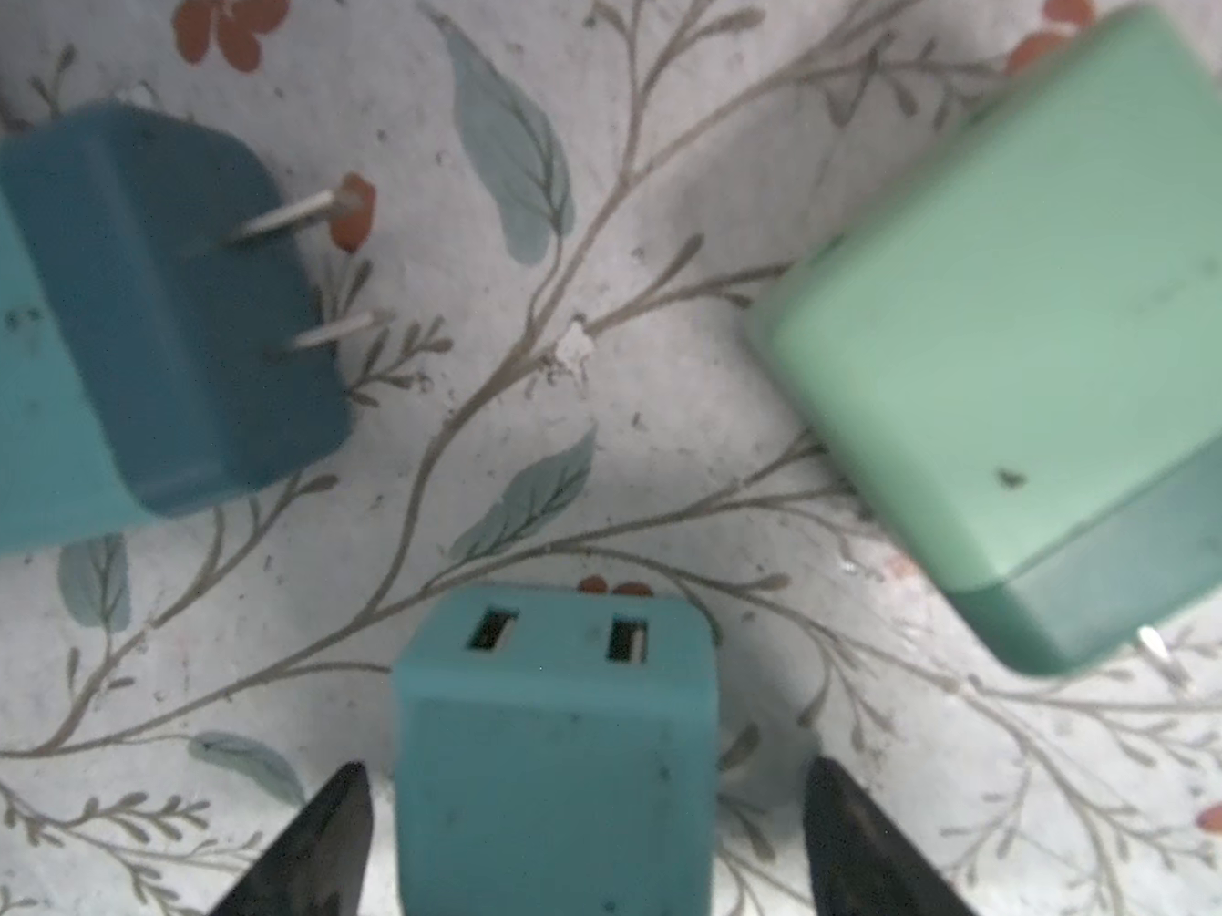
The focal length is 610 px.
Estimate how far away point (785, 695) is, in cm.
9.3
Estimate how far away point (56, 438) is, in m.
0.067
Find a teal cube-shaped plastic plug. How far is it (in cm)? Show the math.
Location: (557, 692)
Endpoints: (396, 790), (715, 790)
Size in the image = 715 - 396 = 319 px
Real size ≈ 3.9 cm
Distance = focal length * real size / size in the image = 610 * 3.9 / 319 = 7.5 cm
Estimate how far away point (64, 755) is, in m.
0.116
